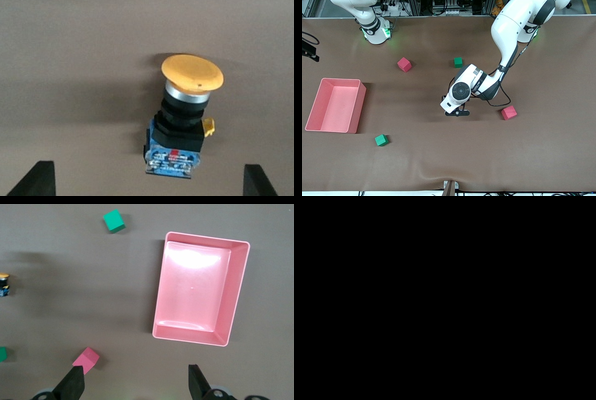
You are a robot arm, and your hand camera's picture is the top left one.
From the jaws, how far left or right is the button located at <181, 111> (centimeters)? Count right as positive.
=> 1.7
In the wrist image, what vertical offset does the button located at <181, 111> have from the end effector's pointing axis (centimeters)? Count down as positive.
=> -2.9
